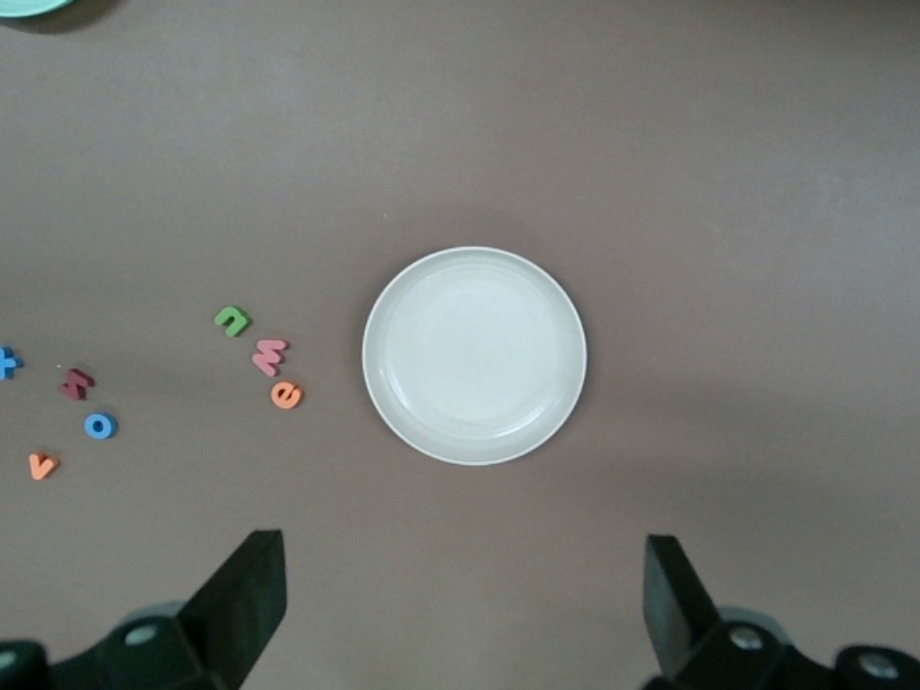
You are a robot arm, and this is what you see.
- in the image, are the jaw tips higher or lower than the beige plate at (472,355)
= lower
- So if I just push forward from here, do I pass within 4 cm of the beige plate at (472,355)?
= yep
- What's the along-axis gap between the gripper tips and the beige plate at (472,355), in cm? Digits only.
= 40.2
